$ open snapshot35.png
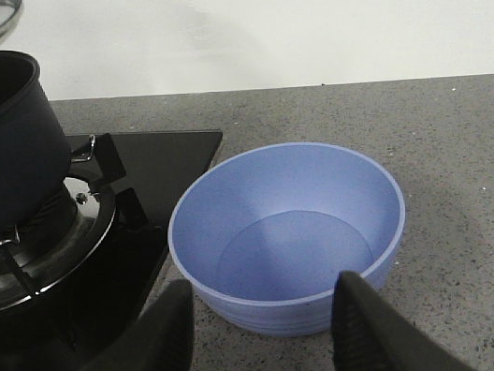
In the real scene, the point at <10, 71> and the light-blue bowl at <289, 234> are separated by 26 centimetres, point to point.
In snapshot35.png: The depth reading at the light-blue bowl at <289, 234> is 36 centimetres.
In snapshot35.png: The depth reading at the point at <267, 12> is 53 centimetres.
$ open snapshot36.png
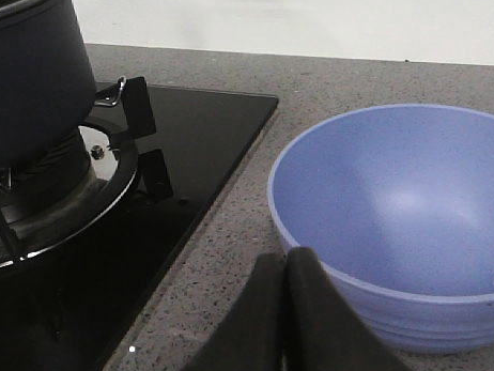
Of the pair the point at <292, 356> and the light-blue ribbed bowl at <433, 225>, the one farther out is the light-blue ribbed bowl at <433, 225>.
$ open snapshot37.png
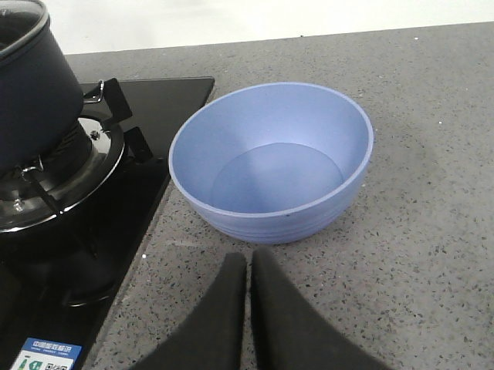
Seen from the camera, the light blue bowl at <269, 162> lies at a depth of 34 centimetres.
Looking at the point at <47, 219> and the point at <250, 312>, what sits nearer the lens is the point at <250, 312>.
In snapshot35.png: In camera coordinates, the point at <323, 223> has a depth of 36 centimetres.
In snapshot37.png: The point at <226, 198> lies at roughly 32 centimetres from the camera.
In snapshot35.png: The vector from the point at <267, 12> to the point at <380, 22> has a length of 13 centimetres.
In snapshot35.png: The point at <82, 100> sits 66 centimetres from the camera.
